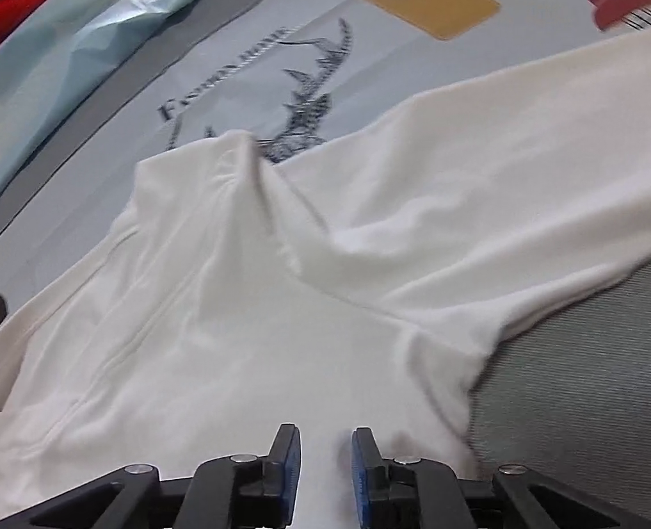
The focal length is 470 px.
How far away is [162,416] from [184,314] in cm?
5.8

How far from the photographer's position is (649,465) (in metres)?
0.144

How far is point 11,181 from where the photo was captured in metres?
0.448

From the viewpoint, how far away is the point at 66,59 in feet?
1.458

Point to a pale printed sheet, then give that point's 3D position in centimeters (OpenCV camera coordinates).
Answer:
[427,4], at (7.2, -19.1, 31.0)

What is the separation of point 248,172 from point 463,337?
0.147m

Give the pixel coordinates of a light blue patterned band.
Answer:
[41,56]

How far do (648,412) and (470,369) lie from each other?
0.078 metres

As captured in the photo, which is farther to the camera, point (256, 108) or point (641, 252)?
point (256, 108)

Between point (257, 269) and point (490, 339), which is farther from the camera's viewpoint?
point (257, 269)

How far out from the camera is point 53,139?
44.2cm

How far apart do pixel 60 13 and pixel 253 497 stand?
65.2 cm

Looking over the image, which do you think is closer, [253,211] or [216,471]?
[216,471]

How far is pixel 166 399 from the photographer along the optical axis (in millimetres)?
240

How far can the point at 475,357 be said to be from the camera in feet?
0.613

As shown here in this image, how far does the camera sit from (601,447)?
6.11 inches

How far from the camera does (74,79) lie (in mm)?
439

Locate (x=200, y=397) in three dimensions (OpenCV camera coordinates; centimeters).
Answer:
(-6.4, 6.6, 23.2)

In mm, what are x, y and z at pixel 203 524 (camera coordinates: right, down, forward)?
(-20, 41, 67)
